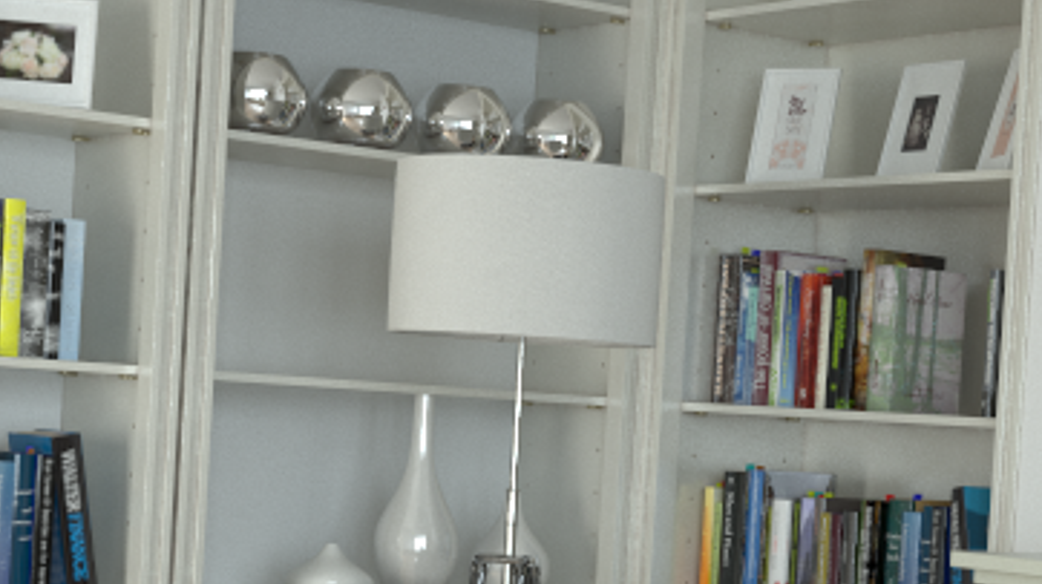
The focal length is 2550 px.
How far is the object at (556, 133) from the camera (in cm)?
481.5
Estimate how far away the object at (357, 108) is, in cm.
454.5
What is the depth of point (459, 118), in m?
4.610
